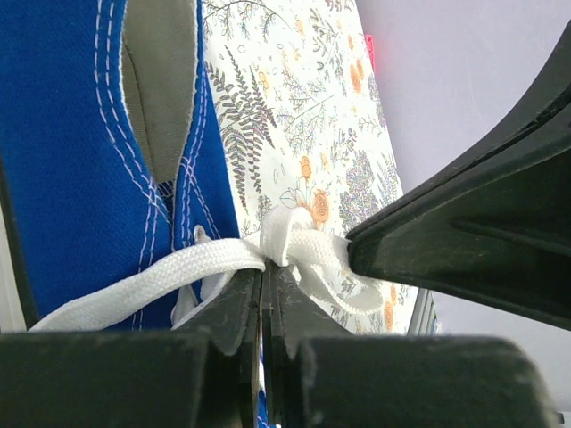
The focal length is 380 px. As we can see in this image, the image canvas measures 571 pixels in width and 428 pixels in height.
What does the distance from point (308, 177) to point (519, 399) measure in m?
0.307

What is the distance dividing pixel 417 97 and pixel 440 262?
21.62 inches

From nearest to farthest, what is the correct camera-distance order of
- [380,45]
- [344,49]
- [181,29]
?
1. [181,29]
2. [344,49]
3. [380,45]

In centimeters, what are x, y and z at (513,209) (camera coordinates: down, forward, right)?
(-0.2, 12.3, 7.2)

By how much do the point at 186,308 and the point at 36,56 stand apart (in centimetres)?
7.7

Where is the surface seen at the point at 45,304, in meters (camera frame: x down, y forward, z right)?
(0.025, 0.101, -0.065)

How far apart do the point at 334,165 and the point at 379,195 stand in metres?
0.151

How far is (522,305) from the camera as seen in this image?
0.411 feet

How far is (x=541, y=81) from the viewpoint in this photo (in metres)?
0.137

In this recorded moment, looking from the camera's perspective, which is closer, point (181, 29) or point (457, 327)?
point (181, 29)

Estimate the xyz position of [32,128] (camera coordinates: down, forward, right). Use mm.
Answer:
(-22, 96, -65)

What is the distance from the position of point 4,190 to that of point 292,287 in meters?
0.083

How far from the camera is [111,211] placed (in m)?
0.095

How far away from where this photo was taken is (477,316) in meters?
0.696

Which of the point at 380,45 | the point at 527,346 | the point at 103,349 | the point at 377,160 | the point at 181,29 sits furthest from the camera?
the point at 527,346

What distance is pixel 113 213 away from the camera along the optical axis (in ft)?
0.312

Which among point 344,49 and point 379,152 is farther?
point 379,152

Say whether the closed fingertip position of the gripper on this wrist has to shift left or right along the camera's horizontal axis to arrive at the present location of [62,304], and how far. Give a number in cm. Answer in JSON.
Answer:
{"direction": "left", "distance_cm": 5.3}

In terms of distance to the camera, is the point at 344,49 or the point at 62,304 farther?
the point at 344,49

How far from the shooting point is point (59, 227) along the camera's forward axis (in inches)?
3.81

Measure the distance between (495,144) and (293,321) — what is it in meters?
0.094

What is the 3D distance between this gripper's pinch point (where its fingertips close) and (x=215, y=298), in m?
0.052

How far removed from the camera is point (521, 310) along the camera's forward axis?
0.125 meters

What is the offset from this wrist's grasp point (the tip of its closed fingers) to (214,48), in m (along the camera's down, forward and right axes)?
(-0.125, 0.093, -0.038)

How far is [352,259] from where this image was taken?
12.7cm

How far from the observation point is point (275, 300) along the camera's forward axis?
3.79 inches

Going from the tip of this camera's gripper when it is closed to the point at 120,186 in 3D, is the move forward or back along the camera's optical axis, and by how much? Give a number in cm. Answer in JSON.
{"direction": "back", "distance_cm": 5.4}
